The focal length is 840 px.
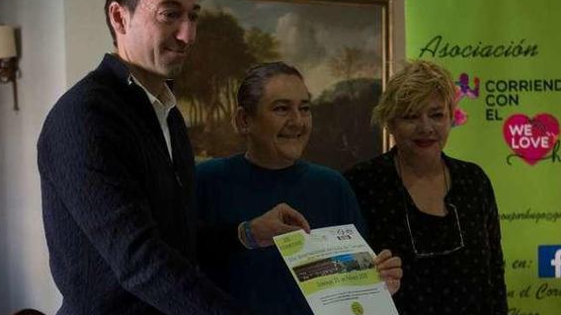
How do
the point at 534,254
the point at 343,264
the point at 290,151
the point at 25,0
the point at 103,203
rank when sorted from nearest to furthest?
the point at 103,203 < the point at 343,264 < the point at 290,151 < the point at 534,254 < the point at 25,0

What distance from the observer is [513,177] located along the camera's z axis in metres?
3.36

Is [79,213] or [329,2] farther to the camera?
[329,2]

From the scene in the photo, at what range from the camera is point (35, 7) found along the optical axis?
13.5 feet

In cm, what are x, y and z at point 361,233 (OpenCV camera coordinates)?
(19, 18, 200)

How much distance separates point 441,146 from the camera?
7.21ft

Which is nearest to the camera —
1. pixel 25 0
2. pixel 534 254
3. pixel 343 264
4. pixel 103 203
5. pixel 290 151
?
pixel 103 203

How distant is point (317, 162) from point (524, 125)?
1.43m

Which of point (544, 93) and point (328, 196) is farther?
point (544, 93)

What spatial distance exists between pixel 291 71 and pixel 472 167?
579mm

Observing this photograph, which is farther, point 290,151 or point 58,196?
point 290,151

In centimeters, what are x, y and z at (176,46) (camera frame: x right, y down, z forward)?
(-17, -18, 140)

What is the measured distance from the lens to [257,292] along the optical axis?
1.91 meters

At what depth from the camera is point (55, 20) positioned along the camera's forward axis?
12.6 ft

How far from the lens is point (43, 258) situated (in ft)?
13.7

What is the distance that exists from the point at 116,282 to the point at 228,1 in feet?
9.95

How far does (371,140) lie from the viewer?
4738mm

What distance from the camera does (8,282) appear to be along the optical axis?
4892mm

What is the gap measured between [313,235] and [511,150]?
193 centimetres

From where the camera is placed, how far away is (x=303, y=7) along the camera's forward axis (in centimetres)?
448

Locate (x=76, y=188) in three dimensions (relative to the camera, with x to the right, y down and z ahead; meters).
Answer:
(-0.30, 0.05, 1.26)

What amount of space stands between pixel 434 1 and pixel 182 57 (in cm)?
216

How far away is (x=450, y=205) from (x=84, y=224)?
1167mm
